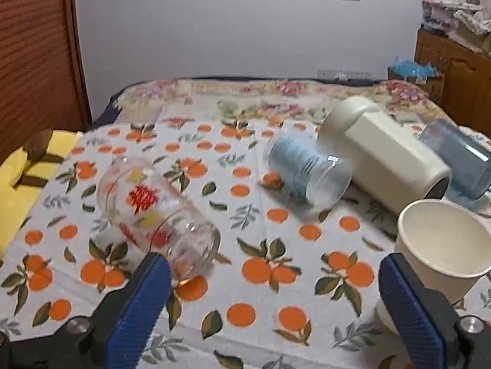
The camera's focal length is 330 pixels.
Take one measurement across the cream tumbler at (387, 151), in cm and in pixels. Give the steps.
Real size ≈ 7.8 cm
Edge pixels: (358, 187), (407, 129)
Size in the image = sqrt((407 - 358)^2 + (187 - 129)^2) = 76 px
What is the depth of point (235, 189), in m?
0.346
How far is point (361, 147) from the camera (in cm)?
31.5
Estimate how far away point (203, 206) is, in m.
0.318
